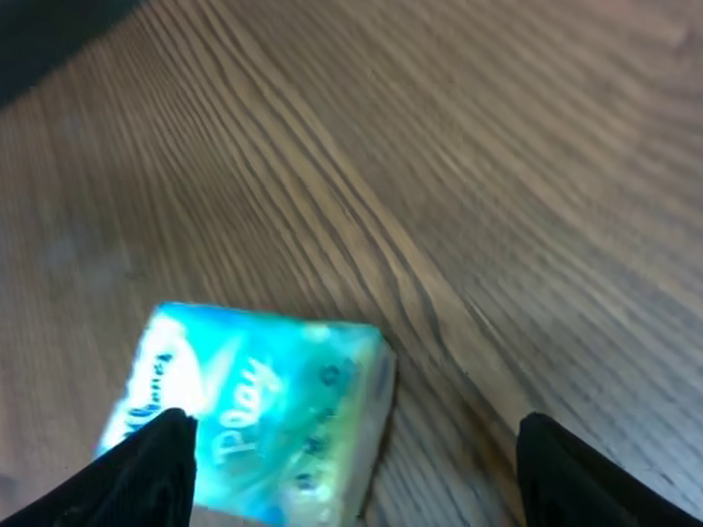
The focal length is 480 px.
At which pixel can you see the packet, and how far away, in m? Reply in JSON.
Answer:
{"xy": [255, 410], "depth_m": 0.123}

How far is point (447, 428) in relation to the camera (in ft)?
0.438

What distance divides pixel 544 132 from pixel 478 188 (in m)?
0.030

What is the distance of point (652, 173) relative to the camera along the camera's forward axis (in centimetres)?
14.4

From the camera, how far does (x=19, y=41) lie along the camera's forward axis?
0.815ft

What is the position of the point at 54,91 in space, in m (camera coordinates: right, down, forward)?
(-0.160, -0.093, 0.260)

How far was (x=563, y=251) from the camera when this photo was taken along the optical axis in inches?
5.63

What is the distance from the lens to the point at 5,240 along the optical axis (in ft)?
0.732

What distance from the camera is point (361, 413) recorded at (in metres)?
0.117

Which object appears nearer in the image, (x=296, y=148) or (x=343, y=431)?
(x=343, y=431)

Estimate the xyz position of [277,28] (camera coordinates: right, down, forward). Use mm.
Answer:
(-35, -111, 225)

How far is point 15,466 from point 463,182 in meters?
0.188

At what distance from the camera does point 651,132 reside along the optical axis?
0.490 ft

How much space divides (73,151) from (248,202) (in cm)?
11.0

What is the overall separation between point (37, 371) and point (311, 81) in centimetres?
16.0

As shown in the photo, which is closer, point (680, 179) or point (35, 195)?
point (680, 179)

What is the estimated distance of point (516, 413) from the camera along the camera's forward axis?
129mm

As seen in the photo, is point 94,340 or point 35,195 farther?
point 35,195
